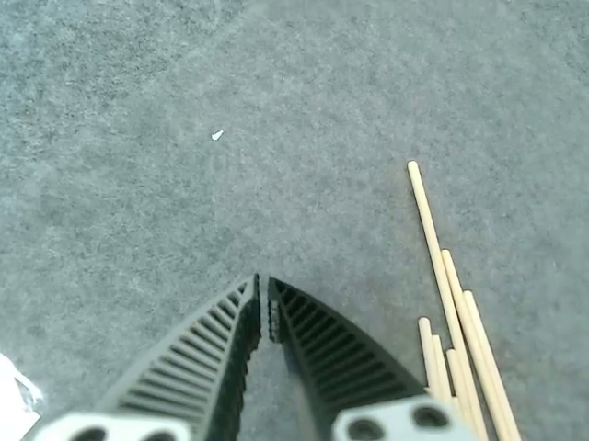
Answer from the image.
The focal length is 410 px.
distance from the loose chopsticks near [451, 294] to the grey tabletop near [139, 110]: 19.1 centimetres.
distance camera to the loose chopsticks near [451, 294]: 23.0 centimetres.
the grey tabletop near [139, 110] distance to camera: 20.7 centimetres.
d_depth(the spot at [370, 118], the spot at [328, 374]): 15.6 centimetres.
